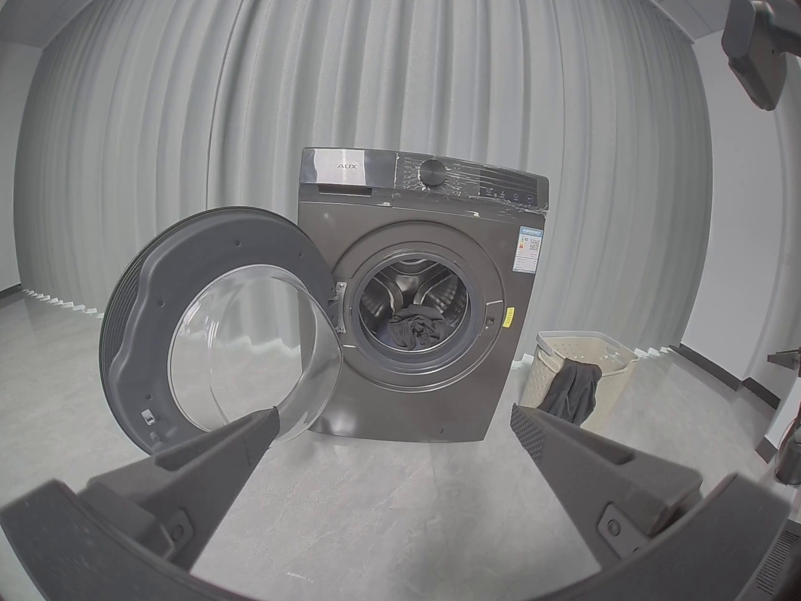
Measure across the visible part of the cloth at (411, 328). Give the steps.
True size ~ 17.3 cm
Edge pixels: (392, 337), (442, 316)
Size in pixels = sqrt((442 - 392)**2 + (337 - 316)**2) = 54 px
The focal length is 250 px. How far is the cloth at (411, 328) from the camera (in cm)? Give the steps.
Depth = focal length * true size / size in pixels = 250 * 17.3 / 54 = 80.1 cm
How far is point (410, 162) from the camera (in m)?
0.51
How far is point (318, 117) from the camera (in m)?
0.94
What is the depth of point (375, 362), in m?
0.65
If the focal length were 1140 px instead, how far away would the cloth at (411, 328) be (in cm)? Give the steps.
Depth = focal length * true size / size in pixels = 1140 * 17.3 / 54 = 365.2 cm
